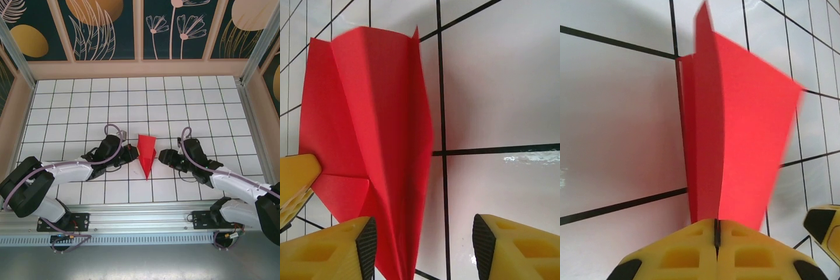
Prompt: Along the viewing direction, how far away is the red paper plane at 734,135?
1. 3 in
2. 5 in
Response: 2. 5 in

